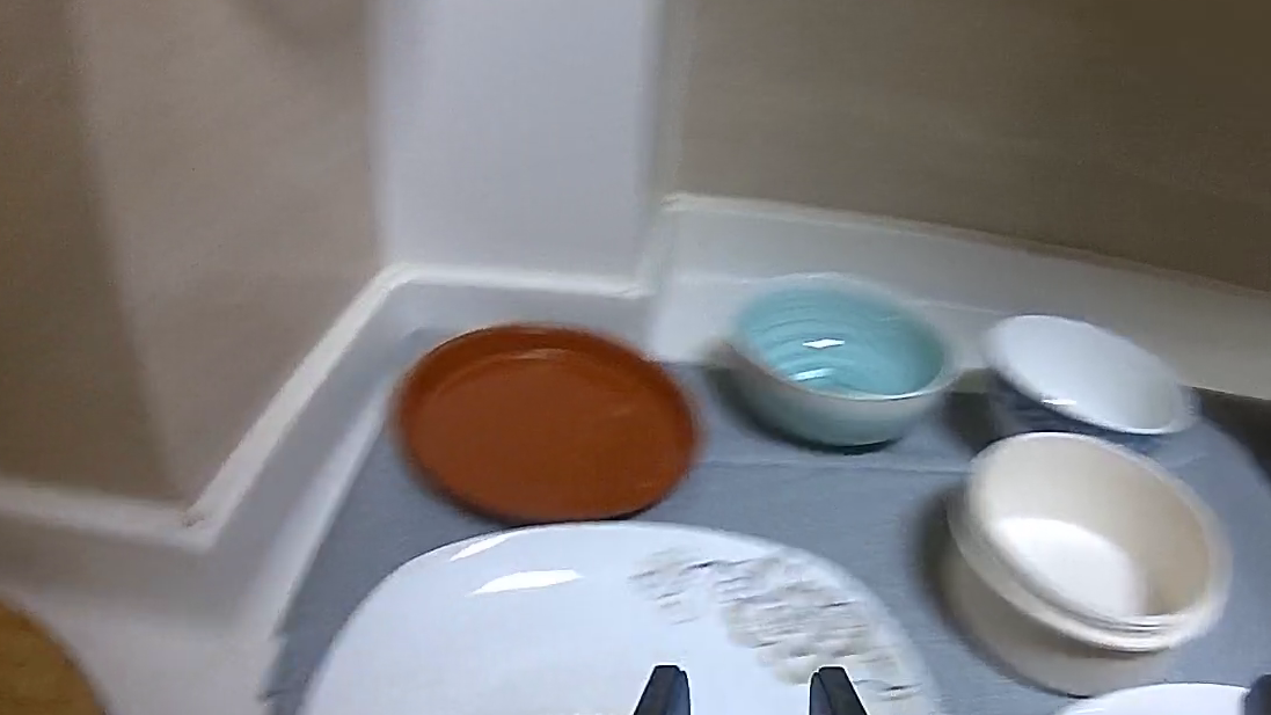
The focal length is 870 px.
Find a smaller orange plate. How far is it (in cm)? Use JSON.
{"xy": [532, 423], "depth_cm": 41.0}
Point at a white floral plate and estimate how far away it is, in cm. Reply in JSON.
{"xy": [487, 637], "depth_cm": 29.6}
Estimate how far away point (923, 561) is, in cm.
38.3
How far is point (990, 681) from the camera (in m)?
0.33
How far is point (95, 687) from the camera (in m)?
0.26
